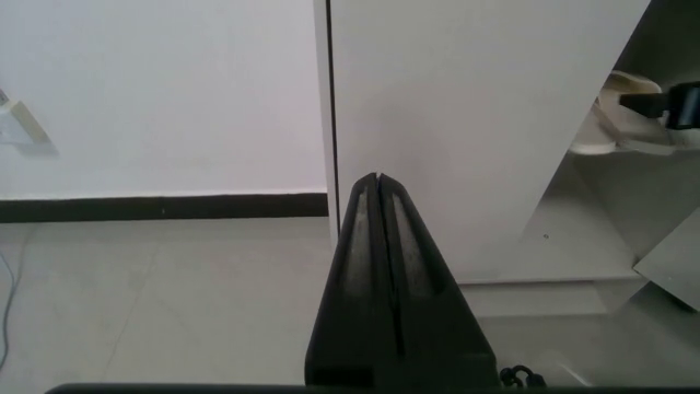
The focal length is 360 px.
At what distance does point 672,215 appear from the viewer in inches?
16.06

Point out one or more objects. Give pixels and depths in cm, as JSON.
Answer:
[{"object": "floor", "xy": [164, 296], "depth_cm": 56.1}]

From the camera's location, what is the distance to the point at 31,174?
0.578 metres

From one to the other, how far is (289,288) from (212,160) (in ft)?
0.778

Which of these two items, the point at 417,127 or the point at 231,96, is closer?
the point at 417,127

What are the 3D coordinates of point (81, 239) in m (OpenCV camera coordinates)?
(-0.471, 0.066, 0.627)

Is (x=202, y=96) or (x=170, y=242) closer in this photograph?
(x=202, y=96)

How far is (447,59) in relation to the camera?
0.767 feet

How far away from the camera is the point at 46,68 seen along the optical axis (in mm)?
460

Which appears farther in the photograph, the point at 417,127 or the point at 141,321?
the point at 141,321

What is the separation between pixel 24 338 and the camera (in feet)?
1.732

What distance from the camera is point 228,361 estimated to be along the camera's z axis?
50.0 cm

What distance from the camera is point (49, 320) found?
0.542 meters

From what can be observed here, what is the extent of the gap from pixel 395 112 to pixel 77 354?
0.572 meters

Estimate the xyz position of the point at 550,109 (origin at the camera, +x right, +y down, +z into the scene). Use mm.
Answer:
(154, -69, 264)

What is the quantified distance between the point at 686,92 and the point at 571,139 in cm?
8.5

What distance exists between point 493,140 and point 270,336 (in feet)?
1.351

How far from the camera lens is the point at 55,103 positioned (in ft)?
1.619
